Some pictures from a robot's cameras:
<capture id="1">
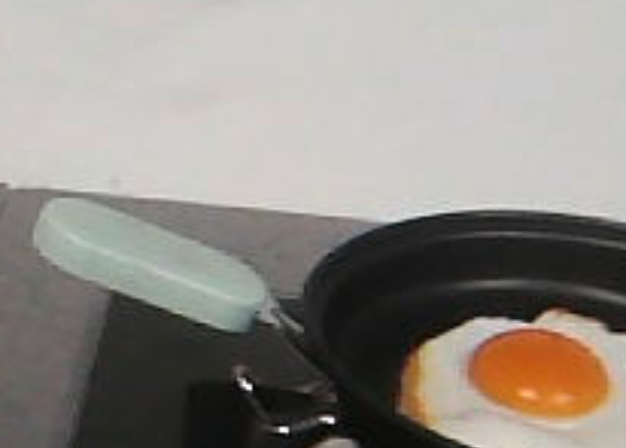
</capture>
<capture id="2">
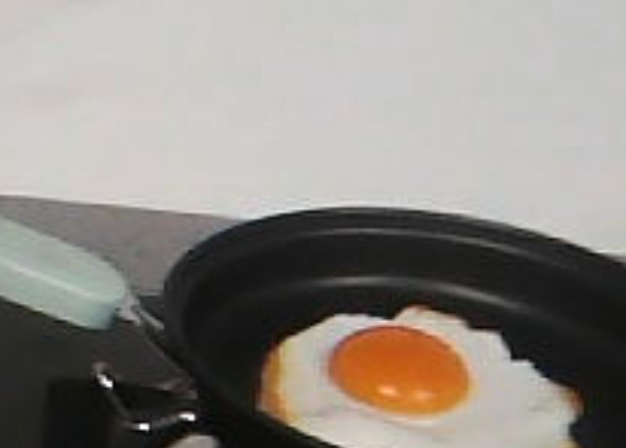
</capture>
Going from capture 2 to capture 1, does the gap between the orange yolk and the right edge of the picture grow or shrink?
Shrink.
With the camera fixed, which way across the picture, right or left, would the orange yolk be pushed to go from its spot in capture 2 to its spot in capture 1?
Right.
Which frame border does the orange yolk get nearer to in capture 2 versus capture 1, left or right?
Left.
